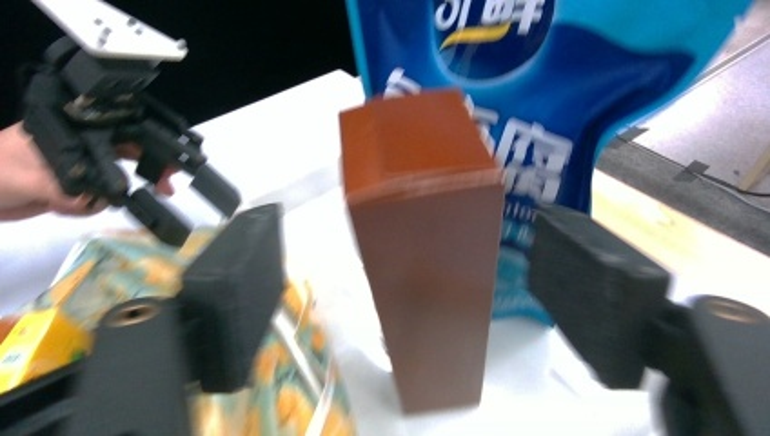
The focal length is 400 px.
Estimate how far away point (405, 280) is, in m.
0.15
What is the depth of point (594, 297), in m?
0.08
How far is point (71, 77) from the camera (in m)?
0.24
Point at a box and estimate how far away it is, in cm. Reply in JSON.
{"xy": [422, 182], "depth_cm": 11.8}
